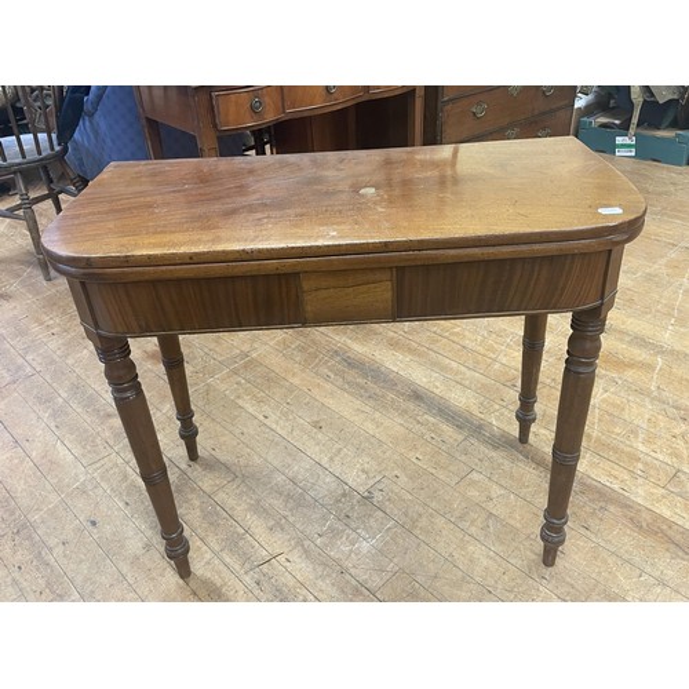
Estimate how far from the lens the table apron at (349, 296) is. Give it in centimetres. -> I'd say 149.9 centimetres.
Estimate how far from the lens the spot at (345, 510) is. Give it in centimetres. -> I'd say 198.0 centimetres.
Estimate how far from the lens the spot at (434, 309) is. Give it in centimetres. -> I'd say 152.0 centimetres.
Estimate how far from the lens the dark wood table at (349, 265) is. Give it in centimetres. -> I'd say 144.8 centimetres.
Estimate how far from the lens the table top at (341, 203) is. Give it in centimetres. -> I'd say 156.5 centimetres.
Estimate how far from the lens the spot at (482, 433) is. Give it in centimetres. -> I'd say 217.1 centimetres.
